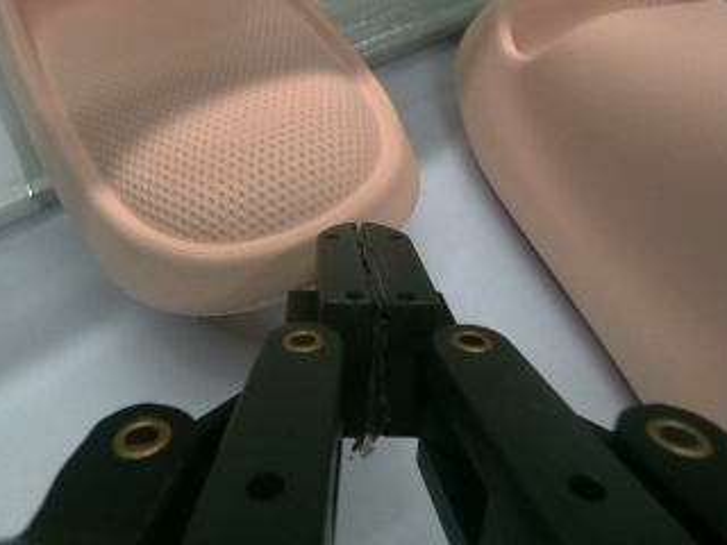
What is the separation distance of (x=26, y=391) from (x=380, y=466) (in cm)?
9.5

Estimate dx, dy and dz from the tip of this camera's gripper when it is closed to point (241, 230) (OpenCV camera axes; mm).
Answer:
(-27, -16, -11)

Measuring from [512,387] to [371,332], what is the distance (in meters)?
0.025

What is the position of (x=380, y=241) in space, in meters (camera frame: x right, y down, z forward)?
(0.003, -0.006, 0.102)

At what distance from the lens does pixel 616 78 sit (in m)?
0.121

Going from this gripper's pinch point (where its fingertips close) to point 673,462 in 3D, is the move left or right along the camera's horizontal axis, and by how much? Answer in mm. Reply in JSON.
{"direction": "right", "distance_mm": 34}

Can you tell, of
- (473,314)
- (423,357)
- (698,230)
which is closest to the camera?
(423,357)

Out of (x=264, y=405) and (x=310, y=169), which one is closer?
(x=264, y=405)

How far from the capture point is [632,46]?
12.1 centimetres

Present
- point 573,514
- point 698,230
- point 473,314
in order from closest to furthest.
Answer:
1. point 573,514
2. point 698,230
3. point 473,314

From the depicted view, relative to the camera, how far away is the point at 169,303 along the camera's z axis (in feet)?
0.382

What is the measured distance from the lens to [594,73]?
0.126 meters

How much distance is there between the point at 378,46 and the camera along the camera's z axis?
188mm

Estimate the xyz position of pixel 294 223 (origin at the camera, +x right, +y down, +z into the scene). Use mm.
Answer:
(-15, -11, 107)

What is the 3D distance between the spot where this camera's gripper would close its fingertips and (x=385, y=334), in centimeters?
3.1

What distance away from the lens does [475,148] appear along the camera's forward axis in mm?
164

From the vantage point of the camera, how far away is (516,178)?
0.493 ft

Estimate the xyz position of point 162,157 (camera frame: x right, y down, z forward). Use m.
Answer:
(-0.048, -0.027, 0.114)

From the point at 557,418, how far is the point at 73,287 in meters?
0.132

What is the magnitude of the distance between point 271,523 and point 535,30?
162 millimetres

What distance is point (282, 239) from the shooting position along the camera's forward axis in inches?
4.01

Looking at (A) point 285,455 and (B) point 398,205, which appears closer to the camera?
(A) point 285,455

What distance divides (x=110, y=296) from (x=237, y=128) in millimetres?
60

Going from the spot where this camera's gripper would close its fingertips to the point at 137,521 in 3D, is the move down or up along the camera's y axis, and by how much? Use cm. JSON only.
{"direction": "down", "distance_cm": 1.8}

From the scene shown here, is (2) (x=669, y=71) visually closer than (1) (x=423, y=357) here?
No

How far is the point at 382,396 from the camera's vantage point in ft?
0.276

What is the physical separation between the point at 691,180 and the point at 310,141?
0.277 feet
